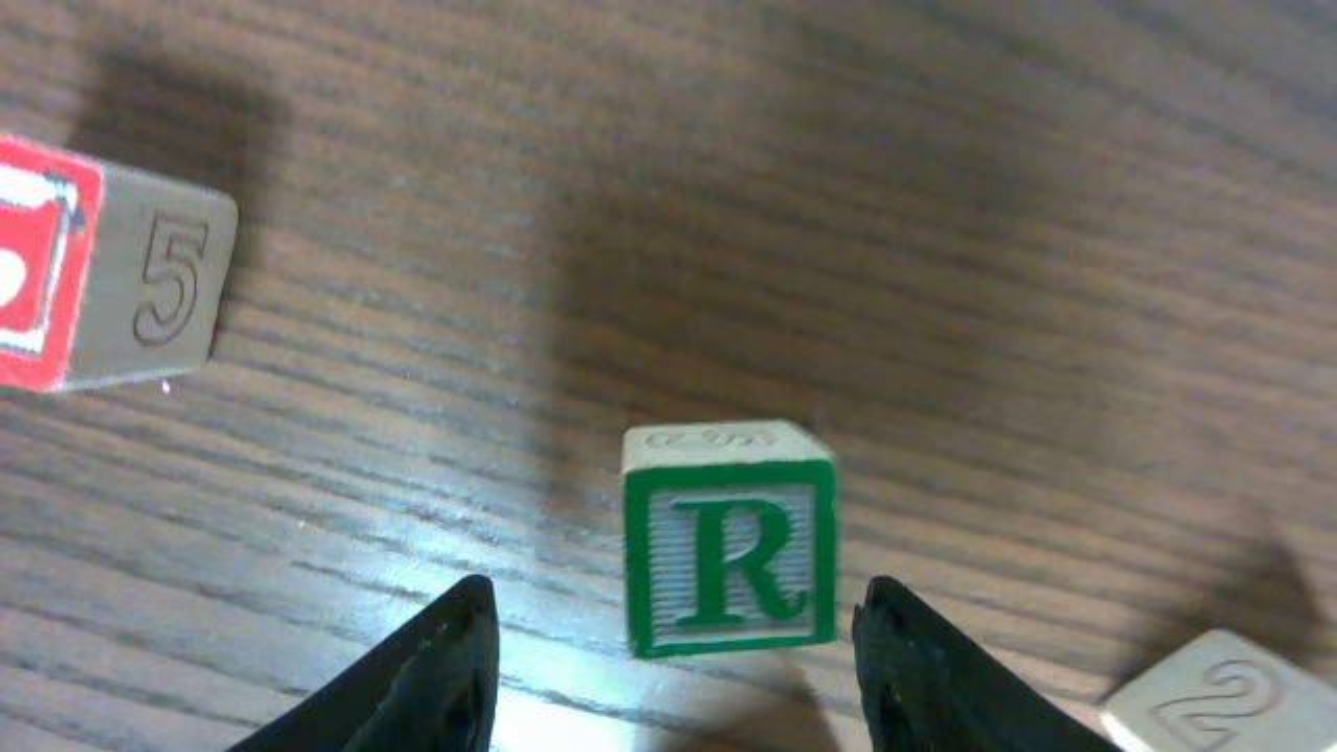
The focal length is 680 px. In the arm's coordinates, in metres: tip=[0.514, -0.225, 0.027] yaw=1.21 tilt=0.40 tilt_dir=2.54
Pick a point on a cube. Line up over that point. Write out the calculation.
Cube: pixel (725, 481)
Going straight down, the gripper lands at: (666, 616)
Error right in the image ≈ 0.007 m
Error up in the image ≈ 0.020 m
Image right, in the arm's axes = (cos(yaw), sin(yaw)) = (cos(1.21), sin(1.21)) = (0.353, 0.936)
Image up, in the arm's axes = (-sin(yaw), cos(yaw)) = (-0.936, 0.353)
Move = error right × image right + error up × image up = 0.007 × (0.353, 0.936) + 0.020 × (-0.936, 0.353) = (-0.016, 0.014) m
Goal = tip + move = (0.514, -0.225) + (-0.016, 0.014) = (0.498, -0.211) m
Distance to move = √((-0.016)² + 0.014²) = 0.021 m
Lined up to begin with (within 0.02 m)? 0.021 ≥ 0.02, so no
